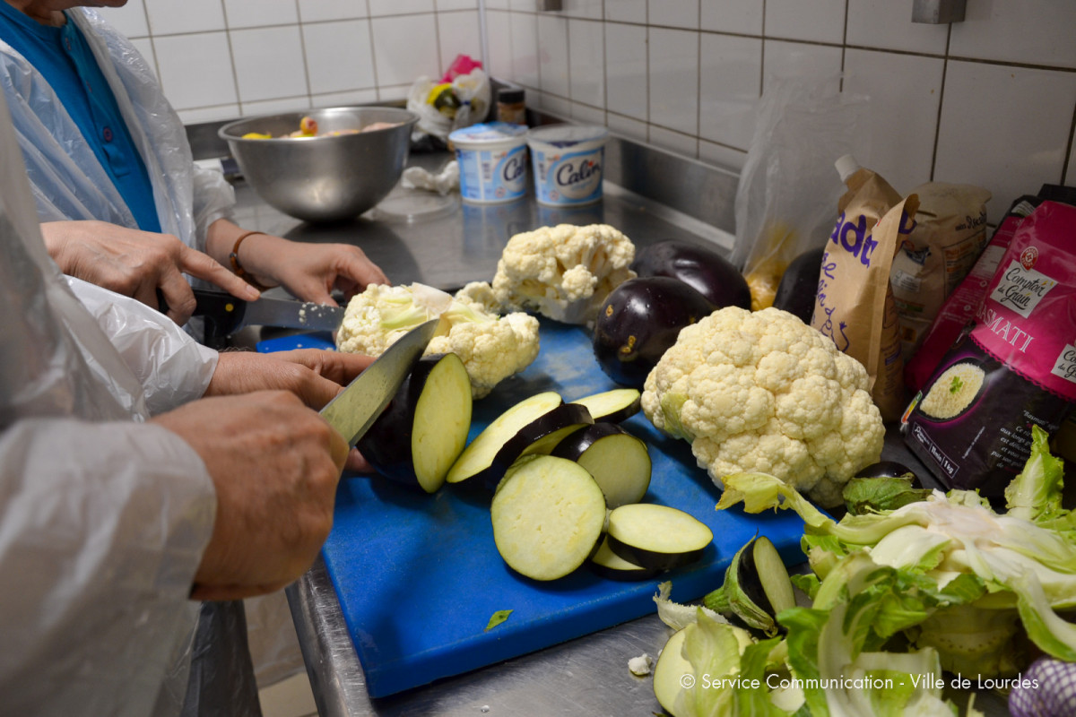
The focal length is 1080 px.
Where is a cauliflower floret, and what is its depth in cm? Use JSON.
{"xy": [767, 401], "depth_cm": 85.0}
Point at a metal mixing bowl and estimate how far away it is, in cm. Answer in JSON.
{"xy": [322, 159], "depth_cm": 151.0}
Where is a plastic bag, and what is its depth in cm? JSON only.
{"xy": [792, 176], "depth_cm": 110.8}
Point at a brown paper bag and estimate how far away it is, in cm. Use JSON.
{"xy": [867, 285], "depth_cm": 90.1}
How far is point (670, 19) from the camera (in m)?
1.398
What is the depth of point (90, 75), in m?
1.186
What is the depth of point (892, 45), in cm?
102.7
